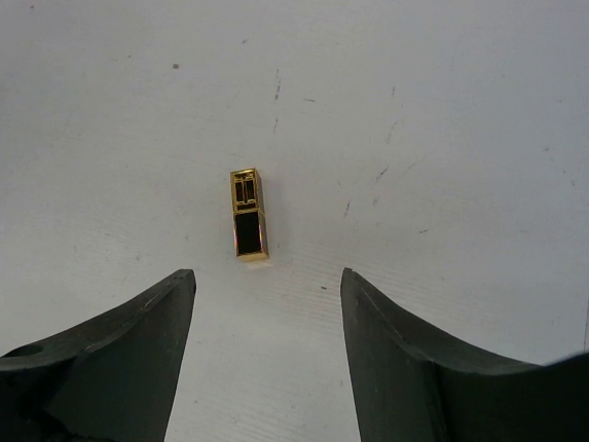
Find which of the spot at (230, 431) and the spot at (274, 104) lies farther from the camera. spot at (274, 104)
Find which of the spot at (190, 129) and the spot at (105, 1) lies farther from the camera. spot at (105, 1)
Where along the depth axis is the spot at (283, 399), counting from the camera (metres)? 0.302
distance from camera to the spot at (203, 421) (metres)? 0.305
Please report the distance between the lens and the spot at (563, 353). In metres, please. 0.288
